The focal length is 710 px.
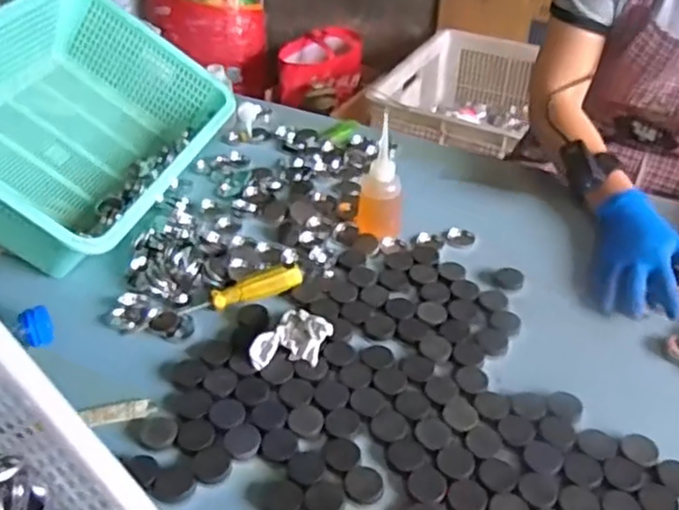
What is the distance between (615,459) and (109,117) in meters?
0.811

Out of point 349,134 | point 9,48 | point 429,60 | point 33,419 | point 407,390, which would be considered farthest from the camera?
point 429,60

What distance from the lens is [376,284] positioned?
31.96 inches

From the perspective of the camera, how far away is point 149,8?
2.269 meters

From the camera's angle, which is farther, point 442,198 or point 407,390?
point 442,198

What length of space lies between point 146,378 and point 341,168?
43.5 cm

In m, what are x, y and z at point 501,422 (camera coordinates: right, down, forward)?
(0.151, 0.156, 0.659)

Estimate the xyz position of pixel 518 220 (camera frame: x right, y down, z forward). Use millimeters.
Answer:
(236, -46, 930)

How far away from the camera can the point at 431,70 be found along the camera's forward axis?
6.779 ft

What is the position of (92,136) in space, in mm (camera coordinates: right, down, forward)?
(-339, -163, 967)

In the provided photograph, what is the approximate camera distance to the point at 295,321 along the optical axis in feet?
2.393

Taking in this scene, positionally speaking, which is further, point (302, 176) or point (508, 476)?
point (302, 176)

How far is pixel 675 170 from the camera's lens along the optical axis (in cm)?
103.4

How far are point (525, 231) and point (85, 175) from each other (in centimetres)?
58.6

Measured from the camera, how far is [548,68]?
97.9cm

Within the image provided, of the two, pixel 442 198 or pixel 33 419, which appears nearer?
pixel 33 419

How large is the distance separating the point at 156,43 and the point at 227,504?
0.689 meters

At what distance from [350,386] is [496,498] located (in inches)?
6.84

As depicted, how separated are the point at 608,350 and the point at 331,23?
177.9cm

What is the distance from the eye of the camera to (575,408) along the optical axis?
2.200ft

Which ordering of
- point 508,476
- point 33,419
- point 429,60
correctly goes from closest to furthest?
point 33,419
point 508,476
point 429,60

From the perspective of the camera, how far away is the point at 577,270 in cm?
84.4

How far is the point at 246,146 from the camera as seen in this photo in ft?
3.487
